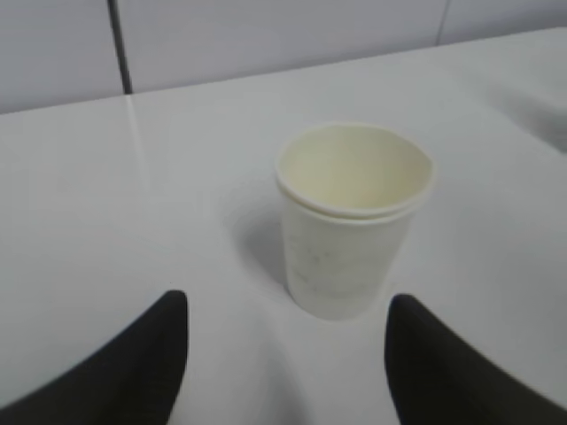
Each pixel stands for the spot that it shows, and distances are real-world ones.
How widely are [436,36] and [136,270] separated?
0.493 meters

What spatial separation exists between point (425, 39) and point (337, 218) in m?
0.473

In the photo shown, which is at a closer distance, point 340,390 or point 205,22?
point 340,390

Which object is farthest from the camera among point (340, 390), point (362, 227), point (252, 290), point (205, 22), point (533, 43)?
point (533, 43)

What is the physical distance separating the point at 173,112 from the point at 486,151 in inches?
11.03

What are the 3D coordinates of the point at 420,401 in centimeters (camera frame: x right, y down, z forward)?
(2.8, 4.2, 9.2)

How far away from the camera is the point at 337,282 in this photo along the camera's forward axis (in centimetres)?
20.6

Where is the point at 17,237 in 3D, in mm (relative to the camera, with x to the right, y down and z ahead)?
(-165, 25, 273)

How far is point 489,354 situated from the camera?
21.9 cm

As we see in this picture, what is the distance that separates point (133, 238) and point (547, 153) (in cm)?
33.6

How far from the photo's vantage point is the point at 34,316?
0.748ft

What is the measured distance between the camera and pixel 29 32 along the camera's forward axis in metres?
0.377

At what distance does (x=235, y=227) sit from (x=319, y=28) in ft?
0.990

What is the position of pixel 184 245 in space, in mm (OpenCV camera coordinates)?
(-62, 30, 272)

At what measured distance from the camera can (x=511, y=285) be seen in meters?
0.254

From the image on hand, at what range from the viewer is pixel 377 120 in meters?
0.407

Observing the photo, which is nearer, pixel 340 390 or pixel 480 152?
pixel 340 390

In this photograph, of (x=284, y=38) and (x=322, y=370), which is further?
(x=284, y=38)

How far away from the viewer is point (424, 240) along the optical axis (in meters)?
0.282

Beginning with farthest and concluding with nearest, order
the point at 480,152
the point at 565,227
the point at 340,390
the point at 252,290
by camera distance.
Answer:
the point at 480,152
the point at 565,227
the point at 252,290
the point at 340,390

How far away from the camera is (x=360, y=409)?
195 mm

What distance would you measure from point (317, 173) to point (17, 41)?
0.314 m

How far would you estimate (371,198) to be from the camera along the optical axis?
23.4 centimetres
